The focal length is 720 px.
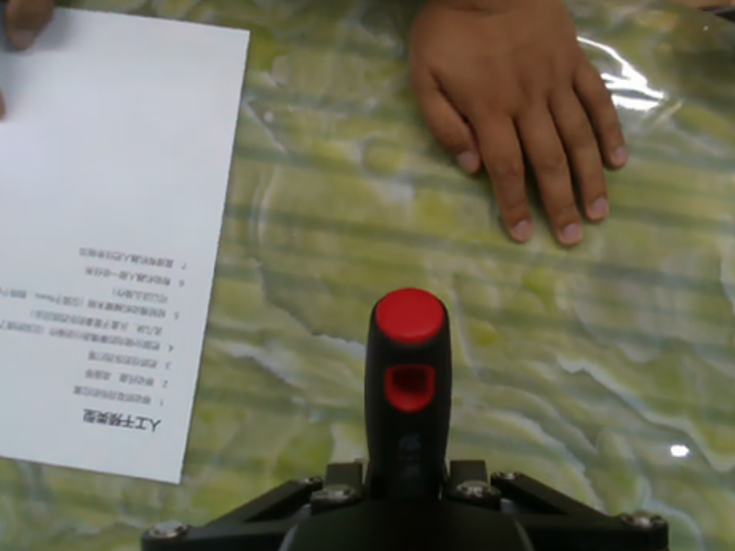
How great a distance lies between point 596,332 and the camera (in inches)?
17.91

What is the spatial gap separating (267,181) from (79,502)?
9.37 inches

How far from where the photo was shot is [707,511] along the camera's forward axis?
1.448ft

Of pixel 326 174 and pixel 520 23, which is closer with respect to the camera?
pixel 520 23

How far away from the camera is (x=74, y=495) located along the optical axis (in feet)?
1.572

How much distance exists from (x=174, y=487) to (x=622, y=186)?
347 mm

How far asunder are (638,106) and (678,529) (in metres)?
0.272

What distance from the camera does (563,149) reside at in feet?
1.445

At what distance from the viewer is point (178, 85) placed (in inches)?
19.32

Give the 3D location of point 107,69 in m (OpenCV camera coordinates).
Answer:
(-0.172, -0.137, 0.496)

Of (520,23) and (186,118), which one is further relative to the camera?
(186,118)

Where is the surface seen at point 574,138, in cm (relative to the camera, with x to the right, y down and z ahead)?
(12.8, -8.5, 43.9)

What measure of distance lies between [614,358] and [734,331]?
0.256 feet

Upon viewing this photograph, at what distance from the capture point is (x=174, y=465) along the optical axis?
18.65 inches

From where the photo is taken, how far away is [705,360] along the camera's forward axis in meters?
0.447

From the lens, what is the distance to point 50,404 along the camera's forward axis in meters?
0.484

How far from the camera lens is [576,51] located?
0.444 meters

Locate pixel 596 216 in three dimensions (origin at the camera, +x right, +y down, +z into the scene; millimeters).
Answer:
(146, -38, 452)

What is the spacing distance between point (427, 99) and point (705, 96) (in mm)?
183

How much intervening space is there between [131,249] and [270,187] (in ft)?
0.325
